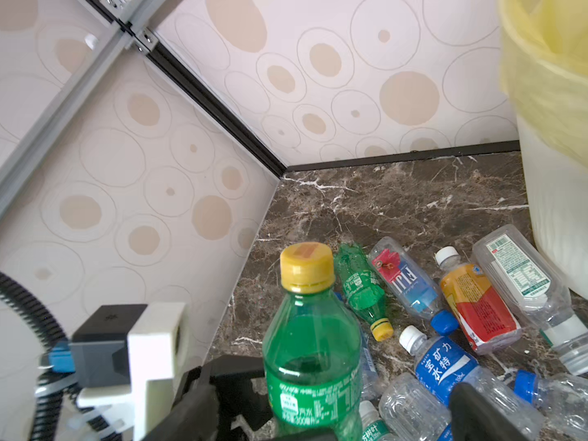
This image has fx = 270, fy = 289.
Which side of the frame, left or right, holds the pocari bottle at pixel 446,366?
right
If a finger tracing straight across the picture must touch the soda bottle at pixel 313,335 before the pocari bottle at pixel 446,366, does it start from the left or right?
left
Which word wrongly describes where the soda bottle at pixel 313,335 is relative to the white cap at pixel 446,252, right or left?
right
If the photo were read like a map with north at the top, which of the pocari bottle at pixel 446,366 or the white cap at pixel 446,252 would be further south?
the pocari bottle
